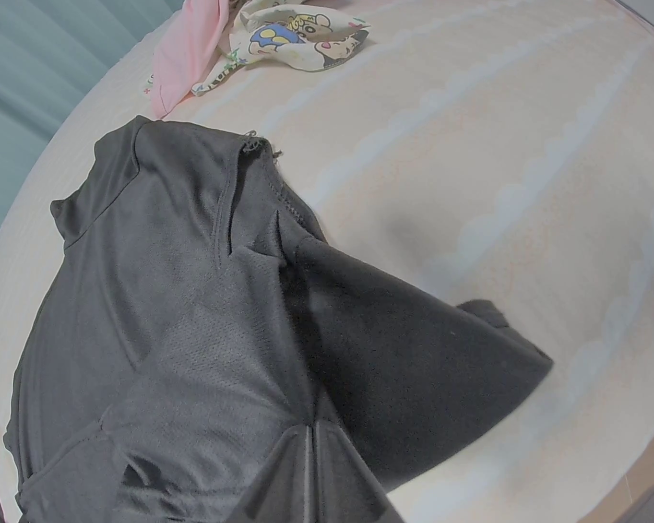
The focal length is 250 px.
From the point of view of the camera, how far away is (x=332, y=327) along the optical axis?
3.96 inches

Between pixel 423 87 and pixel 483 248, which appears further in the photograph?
pixel 423 87

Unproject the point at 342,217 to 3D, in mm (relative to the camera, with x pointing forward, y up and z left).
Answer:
(128, 22, -8)

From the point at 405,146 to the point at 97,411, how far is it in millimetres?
277

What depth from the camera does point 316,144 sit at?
0.150m

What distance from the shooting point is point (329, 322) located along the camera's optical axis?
102mm

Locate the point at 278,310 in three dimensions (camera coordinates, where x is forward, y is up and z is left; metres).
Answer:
(0.101, -0.020, 0.020)

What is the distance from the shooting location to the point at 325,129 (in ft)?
0.502

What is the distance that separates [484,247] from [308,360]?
94mm

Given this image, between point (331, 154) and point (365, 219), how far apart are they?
4.9 centimetres

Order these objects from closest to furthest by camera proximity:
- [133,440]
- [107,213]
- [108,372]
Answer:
[133,440]
[108,372]
[107,213]

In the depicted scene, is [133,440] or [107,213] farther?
[107,213]

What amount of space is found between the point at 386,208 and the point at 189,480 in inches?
7.00

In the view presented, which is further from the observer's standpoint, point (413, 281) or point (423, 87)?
point (423, 87)

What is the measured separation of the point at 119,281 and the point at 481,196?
235 mm

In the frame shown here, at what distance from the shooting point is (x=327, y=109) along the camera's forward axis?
0.160 meters

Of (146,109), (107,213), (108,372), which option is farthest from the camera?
(146,109)

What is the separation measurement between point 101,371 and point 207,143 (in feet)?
0.615

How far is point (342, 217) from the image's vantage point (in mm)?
128

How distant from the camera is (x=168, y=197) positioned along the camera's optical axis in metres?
0.159

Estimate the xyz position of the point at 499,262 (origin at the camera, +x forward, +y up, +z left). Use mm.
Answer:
(101, 2, -78)

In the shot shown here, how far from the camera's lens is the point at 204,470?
8.9cm

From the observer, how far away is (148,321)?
0.129 meters
